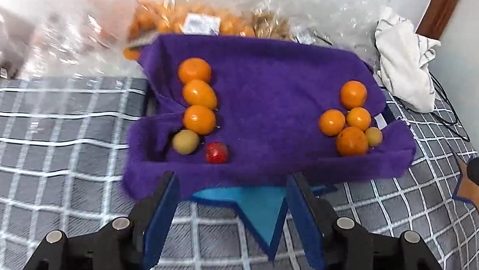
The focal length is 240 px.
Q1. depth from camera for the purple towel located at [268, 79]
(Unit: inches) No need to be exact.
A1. 13 in

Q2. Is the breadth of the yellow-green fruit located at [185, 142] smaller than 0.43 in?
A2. no

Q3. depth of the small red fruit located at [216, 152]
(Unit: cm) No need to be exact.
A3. 23 cm

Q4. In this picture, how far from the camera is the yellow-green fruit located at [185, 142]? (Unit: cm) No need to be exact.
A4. 23 cm

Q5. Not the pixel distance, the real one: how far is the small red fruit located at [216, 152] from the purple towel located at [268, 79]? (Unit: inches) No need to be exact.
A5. 6 in

